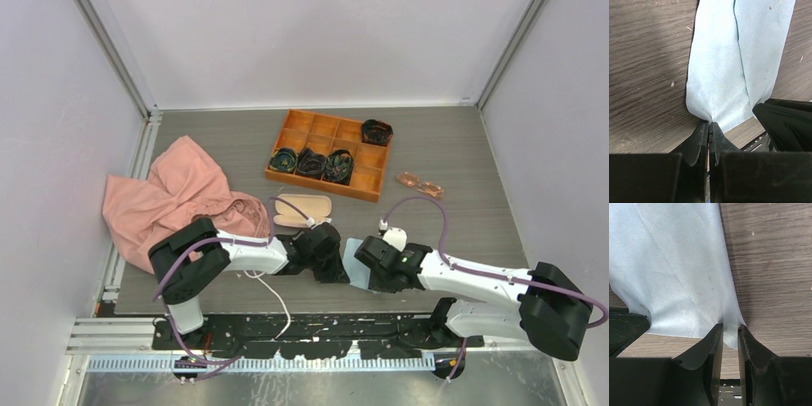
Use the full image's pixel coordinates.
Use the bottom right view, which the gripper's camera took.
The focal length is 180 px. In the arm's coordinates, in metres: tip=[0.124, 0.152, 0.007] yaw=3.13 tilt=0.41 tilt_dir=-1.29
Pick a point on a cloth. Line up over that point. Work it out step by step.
Cloth: pixel (669, 266)
Spot straight below the gripper: (729, 328)
Offset right in the picture: about -0.042 m
Offset up in the picture: about 0.051 m
Picture right, in the arm's axes = (cos(yaw), sin(yaw)) = (cos(3.13), sin(3.13)) = (-1.000, 0.012)
Picture up, in the arm's axes = (-sin(yaw), cos(yaw)) = (-0.012, -1.000)
Move = offset right * picture right + offset up * picture up = -0.042 * (-1.000, 0.012) + 0.051 * (-0.012, -1.000) = (0.041, -0.052) m
New position = tip + move = (0.124, 0.152) + (0.041, -0.052) = (0.165, 0.100) m
Distance to move = sqrt(0.041^2 + (-0.052)^2) = 0.066 m
Lined up to begin with (within 0.02 m)? 0.066 >= 0.02, so no
